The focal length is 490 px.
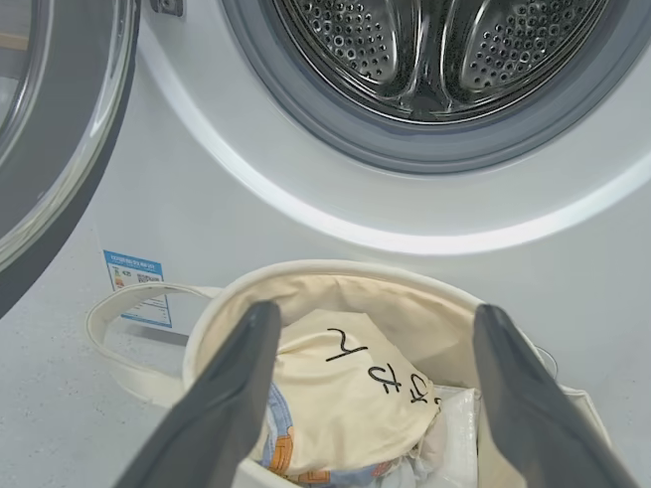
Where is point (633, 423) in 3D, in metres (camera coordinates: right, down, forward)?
(0.422, 0.250, 0.613)

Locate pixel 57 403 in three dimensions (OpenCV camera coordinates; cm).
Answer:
(-30.0, 18.0, 57.8)

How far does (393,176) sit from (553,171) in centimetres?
14.5

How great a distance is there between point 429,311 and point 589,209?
0.18 m

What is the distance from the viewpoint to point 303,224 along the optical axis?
487 millimetres

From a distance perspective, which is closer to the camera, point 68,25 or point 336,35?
point 68,25

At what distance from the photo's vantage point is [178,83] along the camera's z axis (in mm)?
446

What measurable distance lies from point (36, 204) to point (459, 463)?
40.9 cm

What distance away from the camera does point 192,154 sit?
469 millimetres

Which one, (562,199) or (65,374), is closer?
(562,199)

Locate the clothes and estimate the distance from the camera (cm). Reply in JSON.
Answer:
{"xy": [344, 396], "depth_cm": 38.8}

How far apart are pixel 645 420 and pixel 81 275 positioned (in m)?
0.83

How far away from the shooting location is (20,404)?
0.57 m

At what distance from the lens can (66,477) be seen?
512 mm

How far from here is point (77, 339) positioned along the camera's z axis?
0.65 m

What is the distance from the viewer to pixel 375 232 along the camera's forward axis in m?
0.49

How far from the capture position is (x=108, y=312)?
0.47 meters

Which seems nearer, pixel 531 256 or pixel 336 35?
pixel 531 256
